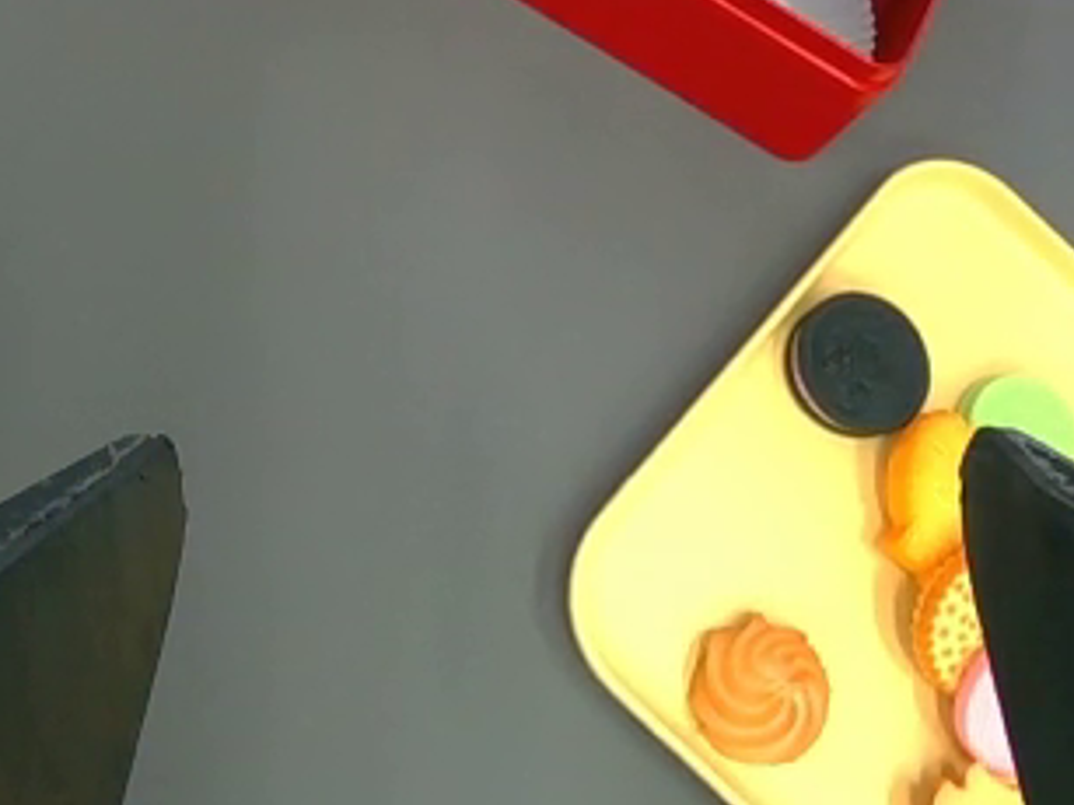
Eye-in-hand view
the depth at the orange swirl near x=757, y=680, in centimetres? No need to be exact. 38 centimetres
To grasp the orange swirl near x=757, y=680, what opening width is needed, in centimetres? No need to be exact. 4 centimetres
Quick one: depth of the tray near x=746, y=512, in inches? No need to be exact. 16 inches
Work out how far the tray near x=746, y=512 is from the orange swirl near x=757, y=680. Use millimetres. 51 millimetres
